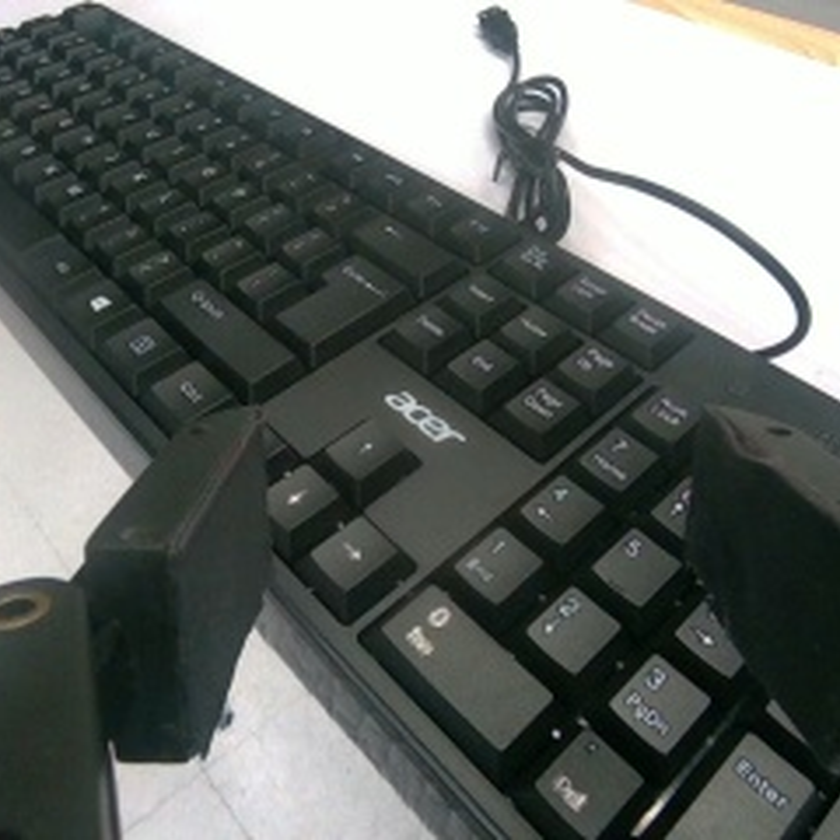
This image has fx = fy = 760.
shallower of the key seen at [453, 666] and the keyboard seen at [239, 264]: The key
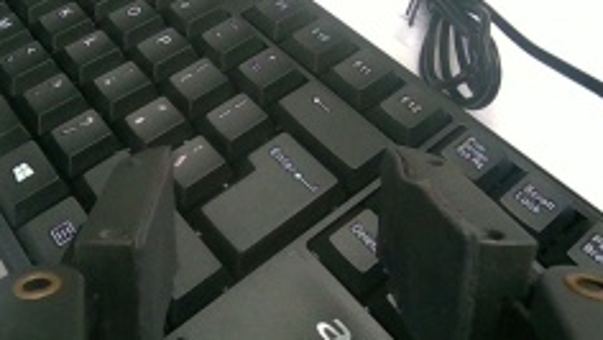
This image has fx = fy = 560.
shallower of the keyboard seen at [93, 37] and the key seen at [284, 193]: The key
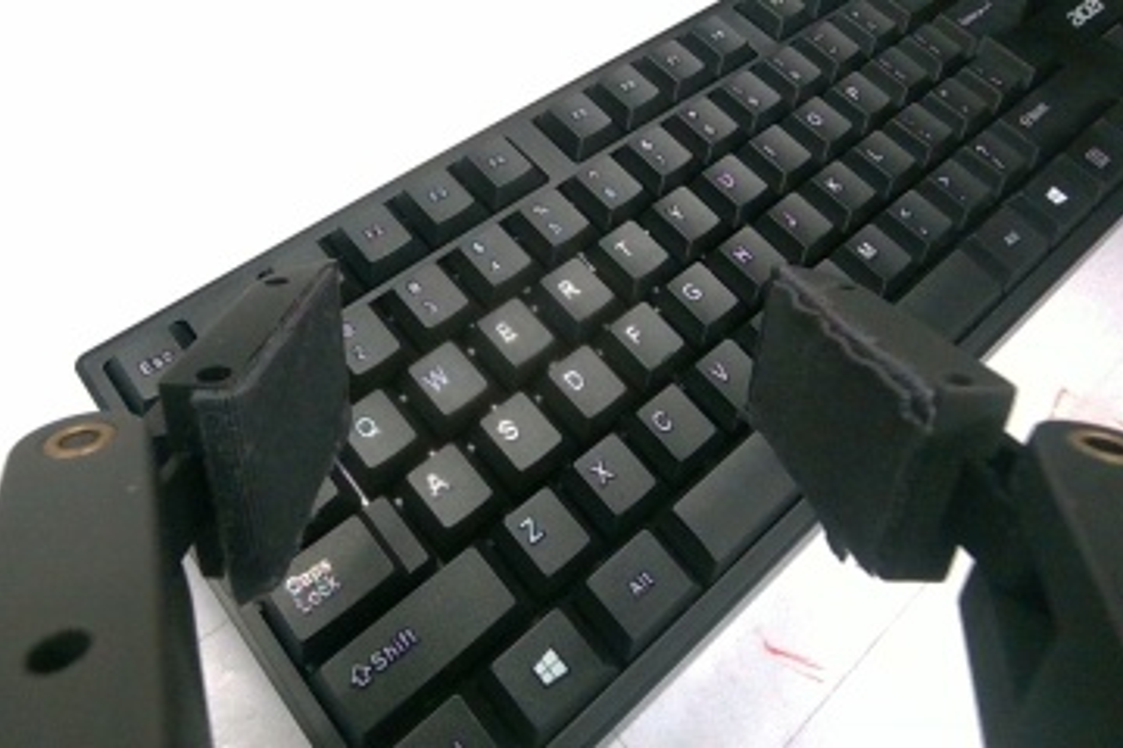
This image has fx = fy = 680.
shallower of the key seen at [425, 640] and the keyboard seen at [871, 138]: The key
